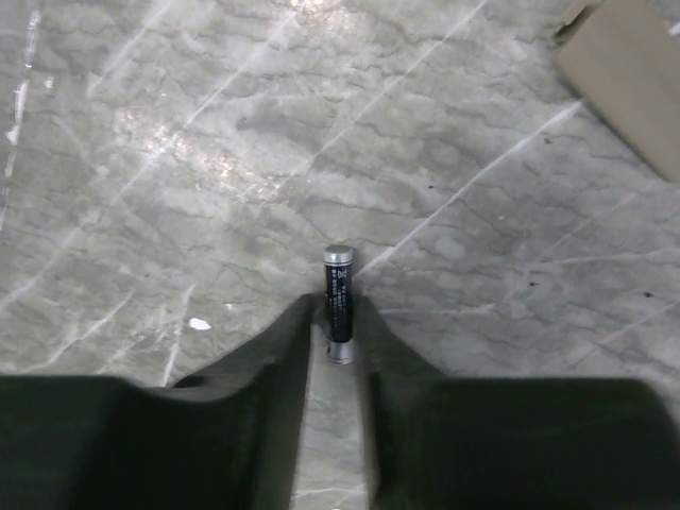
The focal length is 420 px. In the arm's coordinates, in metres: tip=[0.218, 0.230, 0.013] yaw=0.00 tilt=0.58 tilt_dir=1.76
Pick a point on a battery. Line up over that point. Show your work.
Battery: pixel (338, 255)
Spot straight below the gripper: (332, 304)
Error right in the picture ≈ 0.003 m
Error up in the picture ≈ 0.019 m
Picture right, in the arm's axes = (cos(yaw), sin(yaw)) = (cos(0.00), sin(0.00)) = (1.000, 0.000)
Picture up, in the arm's axes = (-sin(yaw), cos(yaw)) = (0.000, 1.000)
Move = error right × picture right + error up × picture up = 0.003 × (1.000, 0.000) + 0.019 × (0.000, 1.000) = (0.003, 0.019) m
Goal = tip + move = (0.218, 0.230) + (0.003, 0.019) = (0.221, 0.249) m
Length of the move = √(0.003² + 0.019²) = 0.019 m
Lined up before moving (within 0.02 m)? 0.019 < 0.02, so yes
